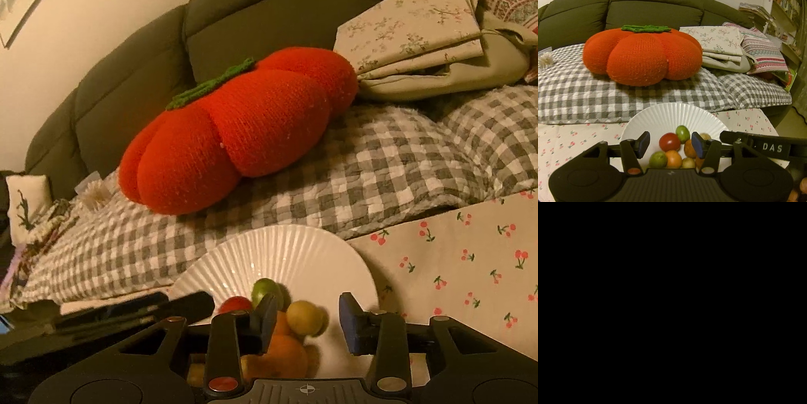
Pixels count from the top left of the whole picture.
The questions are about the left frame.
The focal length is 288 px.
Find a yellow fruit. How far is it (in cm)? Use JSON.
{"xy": [306, 317], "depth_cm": 20.2}
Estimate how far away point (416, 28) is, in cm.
32.8
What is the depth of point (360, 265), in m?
0.207
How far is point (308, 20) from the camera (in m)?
0.562
